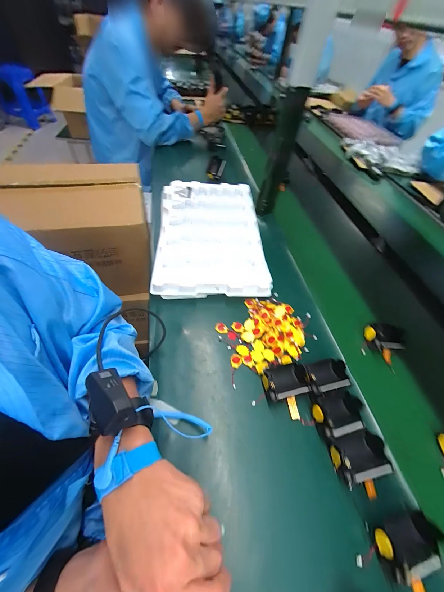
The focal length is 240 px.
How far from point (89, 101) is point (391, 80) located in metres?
1.572

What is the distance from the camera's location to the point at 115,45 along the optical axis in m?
0.846

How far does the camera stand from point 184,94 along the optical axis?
1466 mm

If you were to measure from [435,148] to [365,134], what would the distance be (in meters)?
0.379

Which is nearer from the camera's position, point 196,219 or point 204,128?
point 196,219

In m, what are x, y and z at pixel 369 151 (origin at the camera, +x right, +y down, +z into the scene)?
(0.655, -0.641, 1.045)

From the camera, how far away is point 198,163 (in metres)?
0.993

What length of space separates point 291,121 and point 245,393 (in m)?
0.563

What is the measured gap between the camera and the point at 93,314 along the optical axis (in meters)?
0.325

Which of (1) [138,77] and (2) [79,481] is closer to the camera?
(2) [79,481]

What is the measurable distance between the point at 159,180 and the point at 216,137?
333 mm

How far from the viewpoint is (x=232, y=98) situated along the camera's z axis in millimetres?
2068

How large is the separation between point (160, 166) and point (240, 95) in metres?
1.568

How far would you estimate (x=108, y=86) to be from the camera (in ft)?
3.308

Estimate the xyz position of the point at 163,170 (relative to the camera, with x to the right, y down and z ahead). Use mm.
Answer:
(-270, -580, 1089)

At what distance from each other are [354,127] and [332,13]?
1.129m

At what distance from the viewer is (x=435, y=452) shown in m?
0.376

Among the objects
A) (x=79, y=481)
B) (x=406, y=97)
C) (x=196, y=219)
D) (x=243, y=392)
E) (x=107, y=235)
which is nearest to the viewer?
(x=79, y=481)

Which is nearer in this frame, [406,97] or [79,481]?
[79,481]

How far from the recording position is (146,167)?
1.132m

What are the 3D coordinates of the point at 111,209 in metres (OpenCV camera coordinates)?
(-0.314, -0.246, 0.666)

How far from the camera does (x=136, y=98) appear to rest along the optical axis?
0.953 m

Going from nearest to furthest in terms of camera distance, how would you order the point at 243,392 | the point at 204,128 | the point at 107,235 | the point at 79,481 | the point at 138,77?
the point at 79,481 → the point at 243,392 → the point at 107,235 → the point at 138,77 → the point at 204,128
